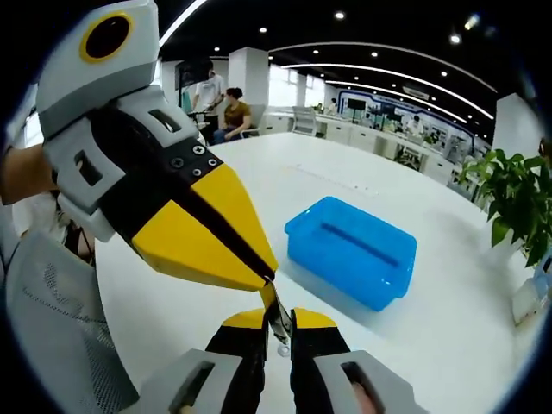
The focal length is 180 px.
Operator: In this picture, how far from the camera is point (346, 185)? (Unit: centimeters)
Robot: 47.3
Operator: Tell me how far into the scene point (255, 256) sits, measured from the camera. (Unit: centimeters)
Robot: 6.6
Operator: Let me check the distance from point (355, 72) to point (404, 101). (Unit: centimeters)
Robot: 166.9
